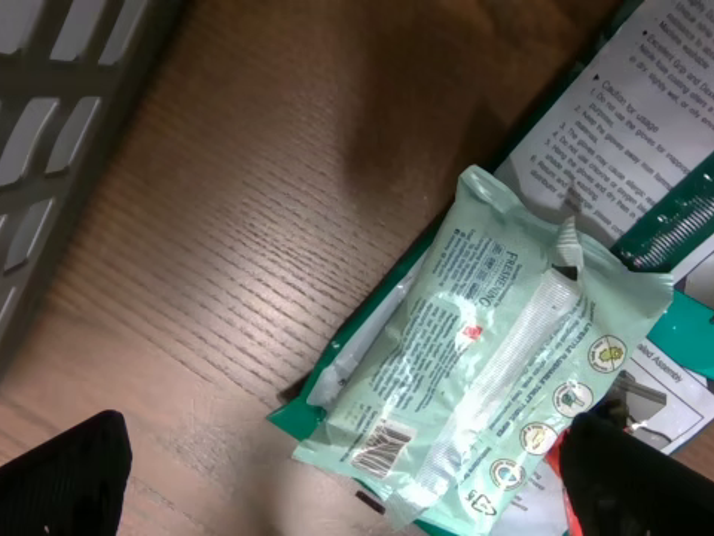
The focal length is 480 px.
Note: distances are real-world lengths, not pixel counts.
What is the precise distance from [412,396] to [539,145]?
99 mm

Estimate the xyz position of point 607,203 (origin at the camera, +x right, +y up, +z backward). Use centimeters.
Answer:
(8.8, 2.3, -17.1)

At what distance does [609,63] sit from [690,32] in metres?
0.03

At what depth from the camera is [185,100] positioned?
7.40 inches

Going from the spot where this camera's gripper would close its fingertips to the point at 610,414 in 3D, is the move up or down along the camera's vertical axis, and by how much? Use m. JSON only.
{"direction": "down", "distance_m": 0.022}

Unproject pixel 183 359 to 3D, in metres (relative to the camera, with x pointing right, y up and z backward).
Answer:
(-0.080, -0.042, -0.219)

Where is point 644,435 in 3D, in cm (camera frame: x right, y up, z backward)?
(11.2, -6.5, -19.0)

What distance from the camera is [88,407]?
0.759 feet

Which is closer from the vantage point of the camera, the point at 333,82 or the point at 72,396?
the point at 333,82

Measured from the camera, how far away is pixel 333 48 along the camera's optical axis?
17.8 centimetres

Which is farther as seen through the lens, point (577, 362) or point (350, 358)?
point (350, 358)

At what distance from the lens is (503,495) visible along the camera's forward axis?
0.18m

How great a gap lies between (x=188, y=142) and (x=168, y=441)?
0.469 ft

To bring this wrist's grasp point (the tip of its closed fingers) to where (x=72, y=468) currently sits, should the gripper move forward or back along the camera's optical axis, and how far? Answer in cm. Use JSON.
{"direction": "back", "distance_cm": 1.7}

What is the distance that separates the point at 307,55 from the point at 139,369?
15.8 cm

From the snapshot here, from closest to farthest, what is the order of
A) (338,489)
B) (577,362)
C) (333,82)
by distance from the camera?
(577,362)
(333,82)
(338,489)

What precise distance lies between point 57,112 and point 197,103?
68 mm

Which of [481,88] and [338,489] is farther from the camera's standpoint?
[338,489]

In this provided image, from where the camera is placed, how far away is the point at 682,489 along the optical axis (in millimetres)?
66

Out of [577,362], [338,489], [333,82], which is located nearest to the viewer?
[577,362]

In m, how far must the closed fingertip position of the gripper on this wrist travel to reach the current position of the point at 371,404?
0.09

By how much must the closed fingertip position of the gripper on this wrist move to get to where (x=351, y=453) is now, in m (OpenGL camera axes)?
(0.002, -0.036, -0.087)

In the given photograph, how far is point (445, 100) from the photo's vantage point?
179mm

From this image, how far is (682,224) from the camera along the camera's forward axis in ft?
0.55

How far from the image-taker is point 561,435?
0.562 feet

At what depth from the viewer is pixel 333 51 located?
7.01 inches

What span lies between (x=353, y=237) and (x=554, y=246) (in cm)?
7.5
